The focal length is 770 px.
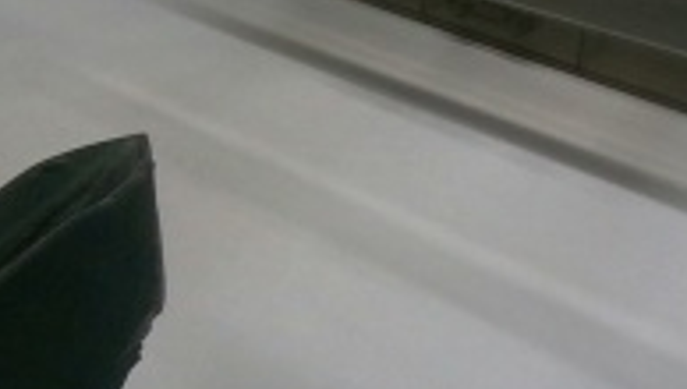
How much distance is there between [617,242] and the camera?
215mm

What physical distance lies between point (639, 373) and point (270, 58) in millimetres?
183

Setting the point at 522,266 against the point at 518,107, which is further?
the point at 518,107

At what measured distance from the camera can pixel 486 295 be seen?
8.13 inches

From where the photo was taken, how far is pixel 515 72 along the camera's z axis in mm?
282

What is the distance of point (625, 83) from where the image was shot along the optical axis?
26.7cm

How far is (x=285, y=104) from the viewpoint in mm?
278

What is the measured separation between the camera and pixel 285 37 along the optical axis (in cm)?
31.3

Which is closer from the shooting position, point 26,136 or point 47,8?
point 26,136

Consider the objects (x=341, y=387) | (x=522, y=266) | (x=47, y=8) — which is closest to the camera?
(x=341, y=387)

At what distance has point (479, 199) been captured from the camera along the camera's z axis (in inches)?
9.19

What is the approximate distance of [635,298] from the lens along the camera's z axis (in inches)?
7.86

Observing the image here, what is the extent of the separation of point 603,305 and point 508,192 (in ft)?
0.16

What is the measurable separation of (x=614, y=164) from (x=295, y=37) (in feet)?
0.46

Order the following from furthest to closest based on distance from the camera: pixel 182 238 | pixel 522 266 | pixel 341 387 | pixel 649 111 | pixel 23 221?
1. pixel 649 111
2. pixel 182 238
3. pixel 522 266
4. pixel 341 387
5. pixel 23 221

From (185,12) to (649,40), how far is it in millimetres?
220

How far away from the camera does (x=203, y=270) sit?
0.735 ft

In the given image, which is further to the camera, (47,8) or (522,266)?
(47,8)

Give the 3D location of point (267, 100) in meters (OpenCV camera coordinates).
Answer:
(-0.026, -0.034, 0.282)

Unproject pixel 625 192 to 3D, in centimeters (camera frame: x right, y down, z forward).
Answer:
(8.7, 0.0, 23.0)

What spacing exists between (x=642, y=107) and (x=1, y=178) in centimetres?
21.3

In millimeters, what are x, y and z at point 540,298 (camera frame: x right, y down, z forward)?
(53, 28, 203)

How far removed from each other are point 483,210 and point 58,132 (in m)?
0.15
